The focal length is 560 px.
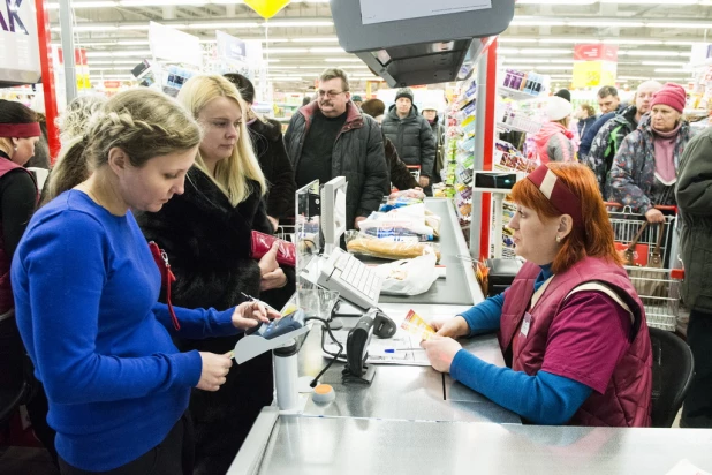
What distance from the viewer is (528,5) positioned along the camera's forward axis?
1391 cm

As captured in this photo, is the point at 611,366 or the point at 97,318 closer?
the point at 97,318

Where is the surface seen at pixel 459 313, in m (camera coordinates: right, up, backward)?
(0.39, -0.29, -2.13)

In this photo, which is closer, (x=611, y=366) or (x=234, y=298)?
(x=611, y=366)

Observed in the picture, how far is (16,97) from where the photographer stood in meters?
9.43

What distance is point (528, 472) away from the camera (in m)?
1.20

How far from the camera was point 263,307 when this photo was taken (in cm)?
161

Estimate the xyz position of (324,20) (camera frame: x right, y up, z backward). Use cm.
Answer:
(-72, 491, -1266)

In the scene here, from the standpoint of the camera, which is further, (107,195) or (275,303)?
(275,303)

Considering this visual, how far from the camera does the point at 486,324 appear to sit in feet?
6.48

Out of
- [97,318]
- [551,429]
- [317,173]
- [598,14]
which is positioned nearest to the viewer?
[97,318]

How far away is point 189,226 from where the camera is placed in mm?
1892

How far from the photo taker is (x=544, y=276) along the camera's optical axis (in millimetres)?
1798

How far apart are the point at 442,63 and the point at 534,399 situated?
130 centimetres

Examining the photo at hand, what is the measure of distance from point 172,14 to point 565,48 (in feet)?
40.1

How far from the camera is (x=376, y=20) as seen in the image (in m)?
1.37

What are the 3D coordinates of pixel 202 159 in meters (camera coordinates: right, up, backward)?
(-0.55, 0.28, -2.01)

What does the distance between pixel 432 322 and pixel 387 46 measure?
986 millimetres

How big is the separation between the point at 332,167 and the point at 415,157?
337 centimetres

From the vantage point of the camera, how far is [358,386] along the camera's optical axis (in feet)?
5.20

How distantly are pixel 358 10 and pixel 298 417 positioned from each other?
1.02 meters

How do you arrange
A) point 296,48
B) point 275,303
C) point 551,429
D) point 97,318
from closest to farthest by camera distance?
point 97,318 → point 551,429 → point 275,303 → point 296,48

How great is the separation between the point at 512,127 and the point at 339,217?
2.45 meters
